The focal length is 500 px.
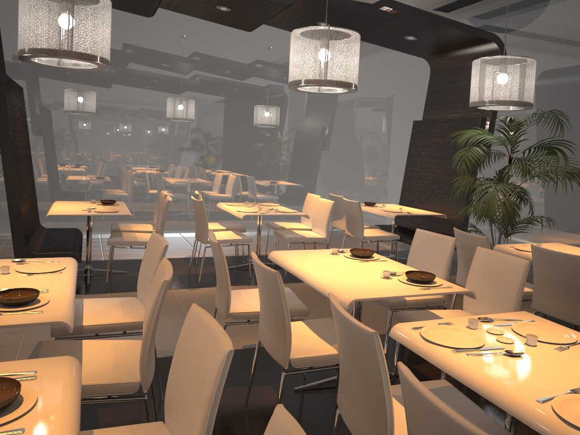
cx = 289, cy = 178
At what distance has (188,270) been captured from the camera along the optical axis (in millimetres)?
5733

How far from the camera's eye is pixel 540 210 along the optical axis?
7.02 m

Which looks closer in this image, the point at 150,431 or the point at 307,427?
the point at 150,431

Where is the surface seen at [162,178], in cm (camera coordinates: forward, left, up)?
(776, 197, -1)

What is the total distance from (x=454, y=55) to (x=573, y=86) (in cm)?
158

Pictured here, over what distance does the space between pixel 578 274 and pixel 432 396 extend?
8.03 ft

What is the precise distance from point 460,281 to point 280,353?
2180 millimetres

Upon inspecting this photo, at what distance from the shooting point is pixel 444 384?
6.91 feet

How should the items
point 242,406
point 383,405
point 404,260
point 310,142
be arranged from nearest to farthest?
point 383,405 < point 242,406 < point 404,260 < point 310,142

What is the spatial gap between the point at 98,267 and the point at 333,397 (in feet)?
12.1

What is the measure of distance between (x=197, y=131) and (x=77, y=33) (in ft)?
14.6

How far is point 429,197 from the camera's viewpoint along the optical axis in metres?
6.92

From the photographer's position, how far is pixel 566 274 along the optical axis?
3.20 m

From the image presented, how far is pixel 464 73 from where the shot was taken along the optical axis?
22.5 ft

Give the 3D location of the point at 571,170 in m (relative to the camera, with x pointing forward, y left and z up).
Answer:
(4.90, -2.75, 0.07)

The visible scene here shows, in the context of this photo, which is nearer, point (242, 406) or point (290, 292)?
point (242, 406)

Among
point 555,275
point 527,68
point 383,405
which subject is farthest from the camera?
point 527,68

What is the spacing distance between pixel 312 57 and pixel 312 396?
2.64 metres

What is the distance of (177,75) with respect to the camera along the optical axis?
7735 mm

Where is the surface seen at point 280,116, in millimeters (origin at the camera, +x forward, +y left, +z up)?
(8419, 157, 1037)

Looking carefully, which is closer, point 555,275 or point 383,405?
point 383,405

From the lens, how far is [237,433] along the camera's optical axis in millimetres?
2501

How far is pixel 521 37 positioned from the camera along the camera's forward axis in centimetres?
740
